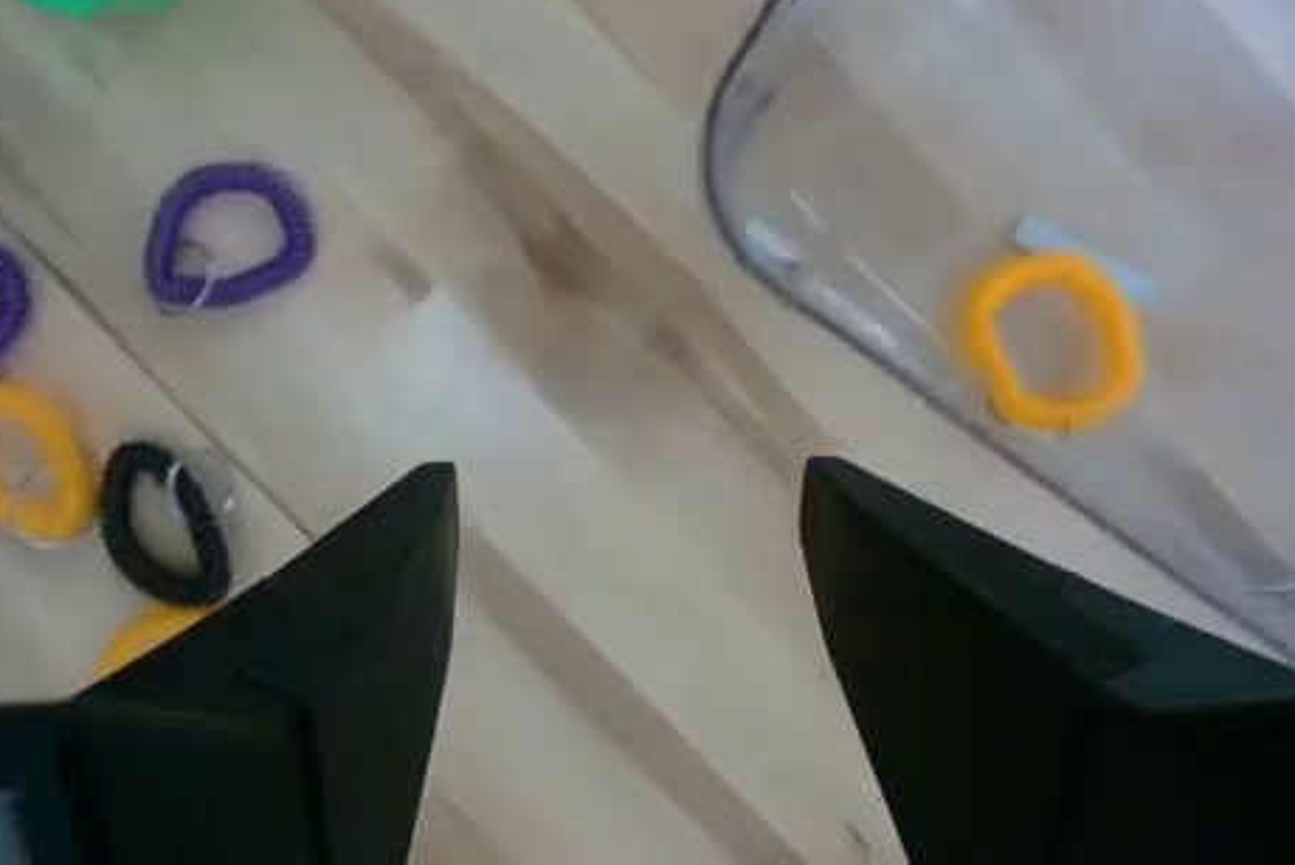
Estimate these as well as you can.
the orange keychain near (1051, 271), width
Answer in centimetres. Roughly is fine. 5 cm
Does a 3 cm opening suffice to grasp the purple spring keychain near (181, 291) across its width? No
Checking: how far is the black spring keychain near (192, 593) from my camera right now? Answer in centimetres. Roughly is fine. 29 cm
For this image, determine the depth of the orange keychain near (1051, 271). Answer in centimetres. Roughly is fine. 27 cm
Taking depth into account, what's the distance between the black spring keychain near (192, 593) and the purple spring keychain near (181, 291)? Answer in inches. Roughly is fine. 4 in
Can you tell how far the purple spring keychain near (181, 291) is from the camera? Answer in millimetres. 283 mm
